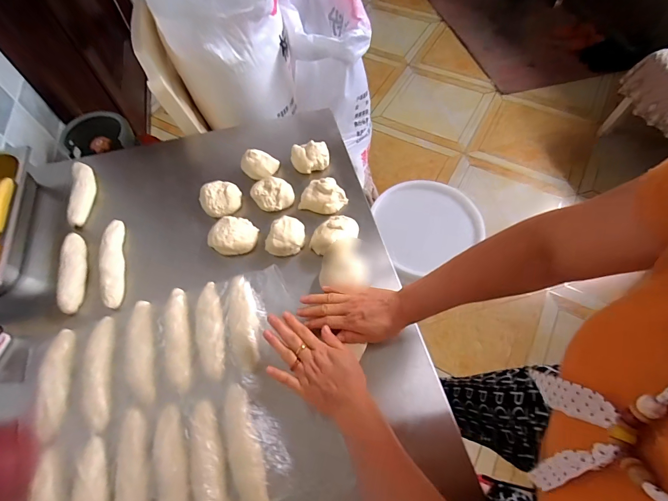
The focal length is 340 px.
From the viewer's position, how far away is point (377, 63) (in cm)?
196.7

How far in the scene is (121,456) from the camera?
458 mm

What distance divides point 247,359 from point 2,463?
0.413m

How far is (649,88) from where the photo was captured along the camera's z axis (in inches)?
55.62

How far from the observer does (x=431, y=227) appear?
1.043 metres

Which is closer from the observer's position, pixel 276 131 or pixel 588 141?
pixel 276 131

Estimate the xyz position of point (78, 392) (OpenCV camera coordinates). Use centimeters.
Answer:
(-37.1, 20.7, 49.9)

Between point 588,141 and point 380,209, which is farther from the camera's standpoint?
point 588,141

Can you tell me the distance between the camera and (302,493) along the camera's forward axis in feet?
1.458

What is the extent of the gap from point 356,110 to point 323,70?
0.485 ft

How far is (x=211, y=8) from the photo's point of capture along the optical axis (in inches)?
26.00

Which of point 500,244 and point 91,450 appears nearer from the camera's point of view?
point 500,244

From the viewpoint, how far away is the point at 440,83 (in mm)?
1908

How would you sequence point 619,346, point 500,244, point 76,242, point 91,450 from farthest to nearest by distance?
point 76,242 > point 91,450 > point 500,244 > point 619,346

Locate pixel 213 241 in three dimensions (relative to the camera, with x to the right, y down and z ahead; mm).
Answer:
(-214, -17, 610)

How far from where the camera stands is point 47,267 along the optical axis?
0.666m

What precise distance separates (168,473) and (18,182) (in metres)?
0.618

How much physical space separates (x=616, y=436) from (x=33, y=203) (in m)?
0.925

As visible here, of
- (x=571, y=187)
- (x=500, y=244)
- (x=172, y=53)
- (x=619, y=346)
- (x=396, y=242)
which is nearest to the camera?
(x=619, y=346)

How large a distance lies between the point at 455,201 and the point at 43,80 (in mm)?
1281

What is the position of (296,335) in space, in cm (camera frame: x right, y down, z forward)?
(-5.3, 12.3, 49.3)

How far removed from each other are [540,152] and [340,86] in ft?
4.193

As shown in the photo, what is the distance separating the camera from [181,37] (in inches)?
28.36
